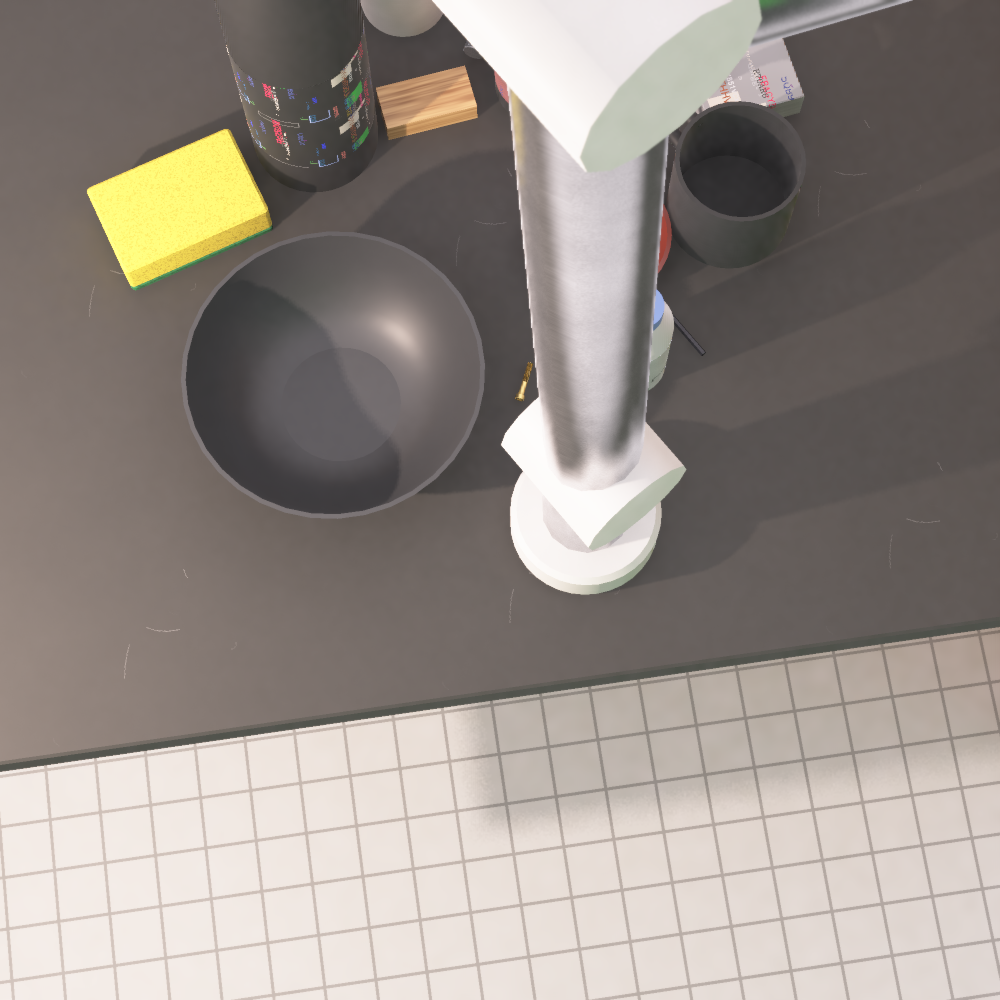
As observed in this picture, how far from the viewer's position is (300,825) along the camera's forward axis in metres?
2.026

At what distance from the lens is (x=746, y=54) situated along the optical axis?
141.3 cm

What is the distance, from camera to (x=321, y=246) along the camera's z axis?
1.340 metres

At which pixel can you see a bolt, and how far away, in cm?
(524, 383), 137.1 cm

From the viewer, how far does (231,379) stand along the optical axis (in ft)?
4.435

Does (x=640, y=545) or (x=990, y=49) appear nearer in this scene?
(x=640, y=545)

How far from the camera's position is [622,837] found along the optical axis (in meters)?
2.022

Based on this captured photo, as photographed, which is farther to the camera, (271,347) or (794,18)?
(271,347)

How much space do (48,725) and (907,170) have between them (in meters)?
0.698

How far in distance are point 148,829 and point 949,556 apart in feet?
3.238

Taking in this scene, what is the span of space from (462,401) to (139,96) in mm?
336

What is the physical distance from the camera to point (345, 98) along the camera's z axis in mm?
1304

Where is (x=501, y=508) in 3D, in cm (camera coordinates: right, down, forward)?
(0.1, 0.6, 135.2)

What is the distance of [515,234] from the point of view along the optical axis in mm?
1406

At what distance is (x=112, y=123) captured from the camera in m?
1.430

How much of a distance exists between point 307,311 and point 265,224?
0.235ft

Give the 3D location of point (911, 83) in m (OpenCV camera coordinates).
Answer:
(0.292, -0.295, 1.435)

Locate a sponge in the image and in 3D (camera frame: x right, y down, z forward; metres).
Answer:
(181, 209), at (-0.216, -0.197, 1.374)

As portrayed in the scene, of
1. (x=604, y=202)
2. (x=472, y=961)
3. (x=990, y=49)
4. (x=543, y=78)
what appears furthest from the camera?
(x=472, y=961)
